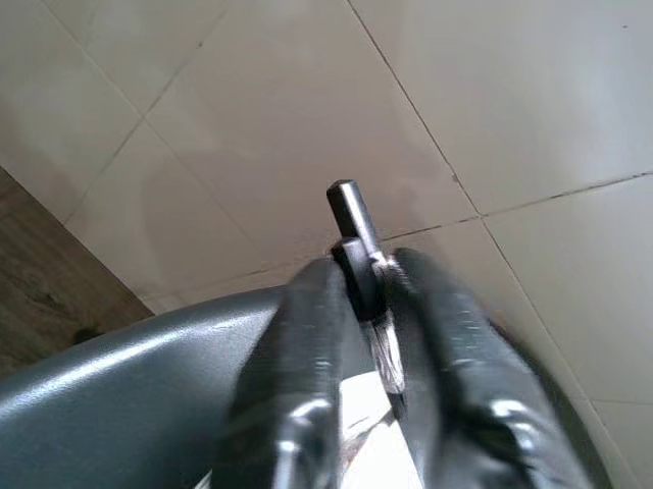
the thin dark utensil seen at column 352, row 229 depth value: 11 centimeters
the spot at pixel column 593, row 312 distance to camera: 28 centimeters
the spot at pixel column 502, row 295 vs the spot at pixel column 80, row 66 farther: The spot at pixel column 80, row 66
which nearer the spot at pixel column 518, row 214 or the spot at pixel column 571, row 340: The spot at pixel column 518, row 214
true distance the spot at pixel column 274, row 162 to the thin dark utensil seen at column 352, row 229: 25 centimeters
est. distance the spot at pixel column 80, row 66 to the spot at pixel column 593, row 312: 48 centimeters
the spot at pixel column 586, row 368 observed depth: 33 centimeters
